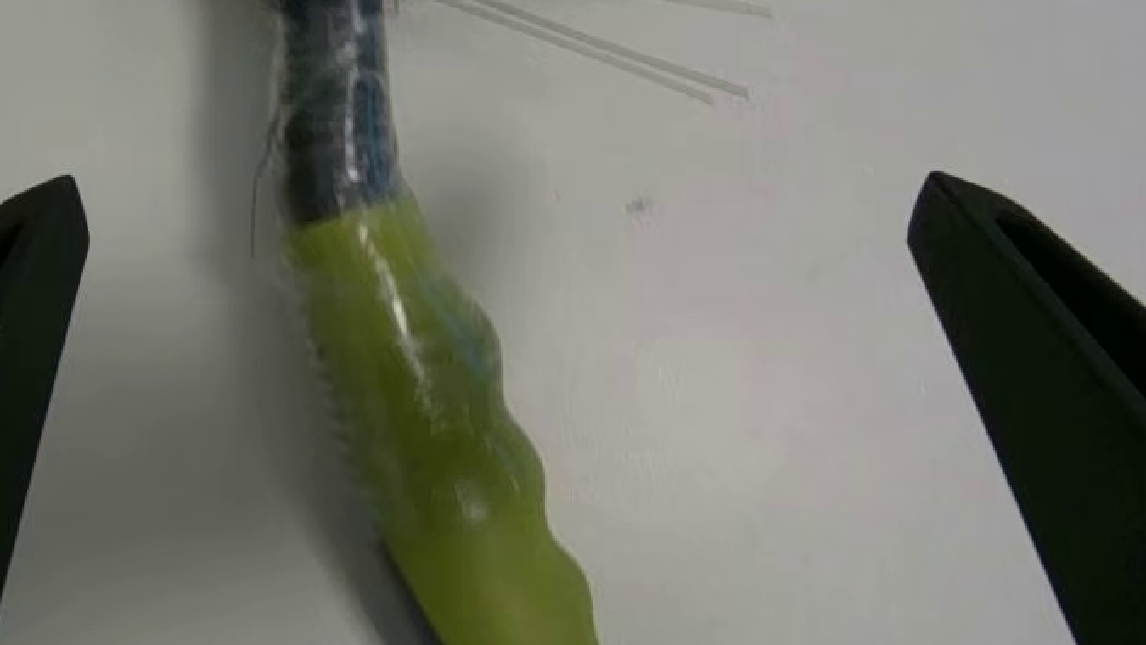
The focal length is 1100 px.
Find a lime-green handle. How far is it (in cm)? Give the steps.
Pixel: (403, 335)
Edges: (391, 556), (542, 500)
Span in pixels = √((542 − 391)² + (556 − 500)²) = 161 px
True span ≈ 2.5 cm
Distance = focal length × true span / span in pixels = 1100 × 2.5 / 161 = 17.1 cm
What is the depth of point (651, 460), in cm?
19.6
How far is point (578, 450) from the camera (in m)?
0.194
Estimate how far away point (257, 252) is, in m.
0.186
